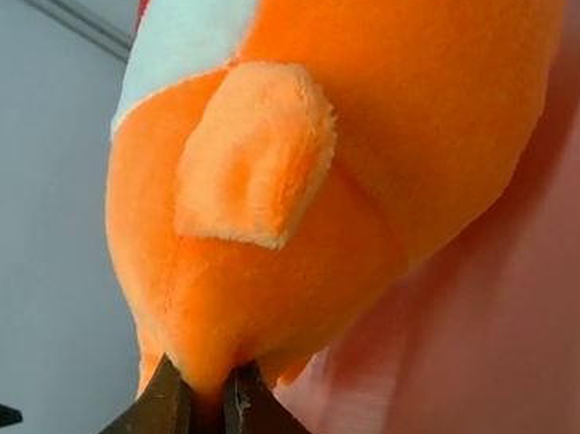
Question: What's the distance to the spot at (481,353) from the camera position? Reply in plain English.
Answer: From where the picture was taken, the spot at (481,353) is about 17 cm away.

Question: Measure the straight-line distance from the spot at (463,60) to the spot at (183,277). Reply in plain English.
Answer: The spot at (183,277) lies at a distance from the spot at (463,60) of about 7 cm.

Question: Is the spot at (318,111) more remote from the camera than the spot at (463,60)? True or false?
Answer: false

